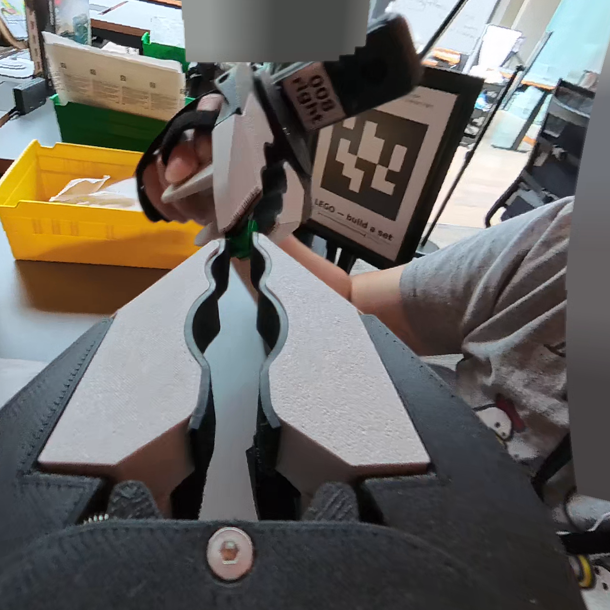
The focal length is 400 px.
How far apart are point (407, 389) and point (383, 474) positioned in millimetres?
19

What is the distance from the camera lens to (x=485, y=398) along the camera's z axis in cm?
38.9

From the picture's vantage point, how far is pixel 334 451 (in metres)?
0.069

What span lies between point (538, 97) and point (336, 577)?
20.398 ft

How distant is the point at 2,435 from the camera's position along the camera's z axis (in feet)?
0.206

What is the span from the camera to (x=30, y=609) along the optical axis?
44mm

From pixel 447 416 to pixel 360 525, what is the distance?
1.16 inches

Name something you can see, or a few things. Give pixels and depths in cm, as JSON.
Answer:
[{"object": "yellow bin", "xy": [76, 228], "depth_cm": 48.9}, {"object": "marker sign", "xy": [374, 161], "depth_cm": 63.2}, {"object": "green bin", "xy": [101, 123], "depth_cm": 72.3}]

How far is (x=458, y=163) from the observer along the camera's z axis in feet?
11.205

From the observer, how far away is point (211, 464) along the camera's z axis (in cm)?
38.2

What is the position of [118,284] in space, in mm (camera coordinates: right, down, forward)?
(-268, -30, 529)

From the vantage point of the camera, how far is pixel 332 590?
5.1 centimetres

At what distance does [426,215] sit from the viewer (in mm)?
624

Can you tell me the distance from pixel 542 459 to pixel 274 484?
8.28 inches

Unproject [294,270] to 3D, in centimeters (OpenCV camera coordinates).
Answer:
(-0.4, -1.0, 11.3)
